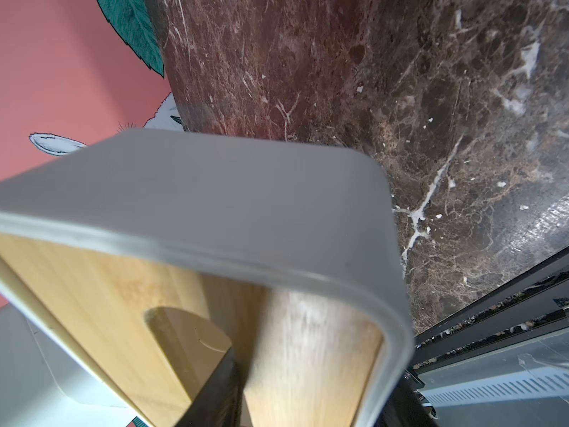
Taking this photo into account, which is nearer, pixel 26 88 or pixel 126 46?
pixel 26 88

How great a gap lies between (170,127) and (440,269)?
2.274ft

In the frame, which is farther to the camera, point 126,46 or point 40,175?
point 126,46

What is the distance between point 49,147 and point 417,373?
0.857 meters

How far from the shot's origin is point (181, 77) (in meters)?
0.520

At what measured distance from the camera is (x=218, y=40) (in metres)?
0.378

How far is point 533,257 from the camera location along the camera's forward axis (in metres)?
0.208

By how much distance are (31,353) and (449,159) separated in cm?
40.8

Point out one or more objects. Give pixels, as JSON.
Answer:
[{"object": "bamboo-lidded tissue box", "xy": [112, 303]}]

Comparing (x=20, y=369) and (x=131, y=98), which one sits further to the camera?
(x=131, y=98)

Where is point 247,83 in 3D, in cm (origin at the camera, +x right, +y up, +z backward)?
(-5.6, 18.7, -38.0)

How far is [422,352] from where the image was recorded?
41.1 cm

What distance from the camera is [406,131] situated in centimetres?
23.8

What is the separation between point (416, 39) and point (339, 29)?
7.8 centimetres

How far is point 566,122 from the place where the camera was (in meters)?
0.153

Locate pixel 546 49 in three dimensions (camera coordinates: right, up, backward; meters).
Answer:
(0.171, 0.100, -0.146)

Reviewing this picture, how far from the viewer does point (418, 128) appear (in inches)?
9.00

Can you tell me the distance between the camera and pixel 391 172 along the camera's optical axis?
0.900ft
